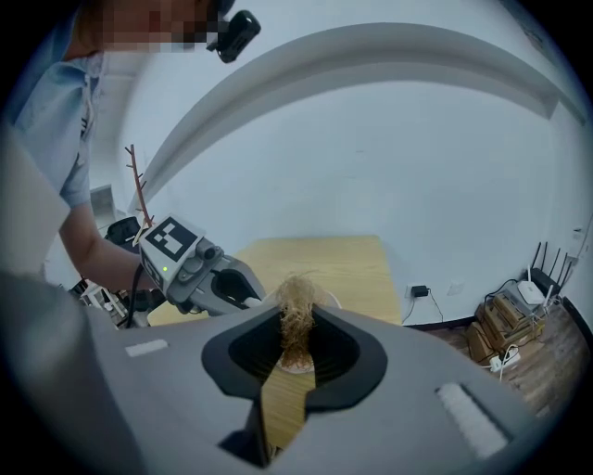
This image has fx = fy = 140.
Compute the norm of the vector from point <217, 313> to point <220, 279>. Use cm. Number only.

6

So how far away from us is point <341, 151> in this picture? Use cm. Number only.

46

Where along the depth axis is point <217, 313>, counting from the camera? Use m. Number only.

0.15

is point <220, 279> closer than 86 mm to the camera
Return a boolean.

False

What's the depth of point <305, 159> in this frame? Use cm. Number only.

51

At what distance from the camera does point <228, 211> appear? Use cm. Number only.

76

